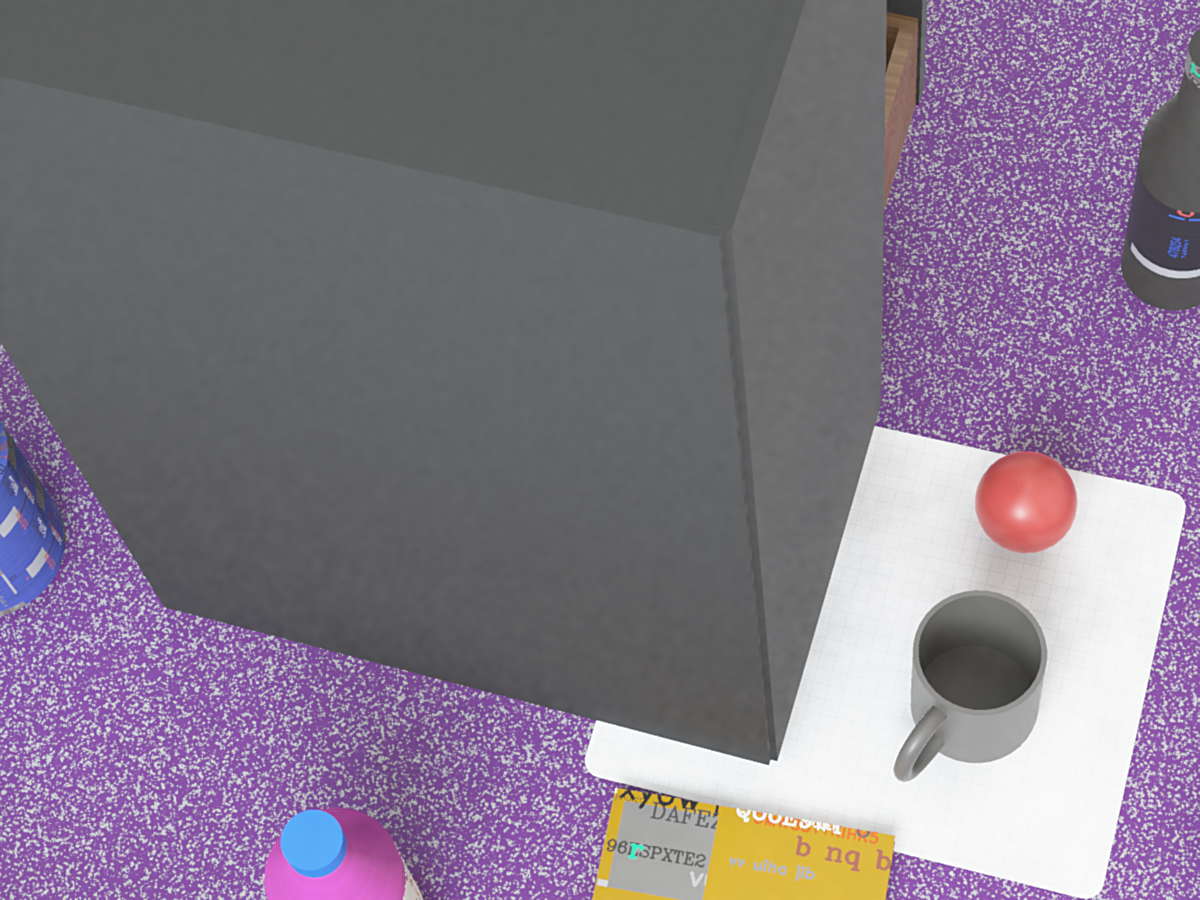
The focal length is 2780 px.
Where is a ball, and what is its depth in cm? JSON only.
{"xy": [1026, 502], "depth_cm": 151.6}
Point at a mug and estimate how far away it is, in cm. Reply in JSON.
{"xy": [973, 673], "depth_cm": 153.0}
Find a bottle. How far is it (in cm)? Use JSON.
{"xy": [337, 860], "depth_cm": 132.9}
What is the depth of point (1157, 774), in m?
1.502
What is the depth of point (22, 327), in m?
1.266
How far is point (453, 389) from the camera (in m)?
1.181
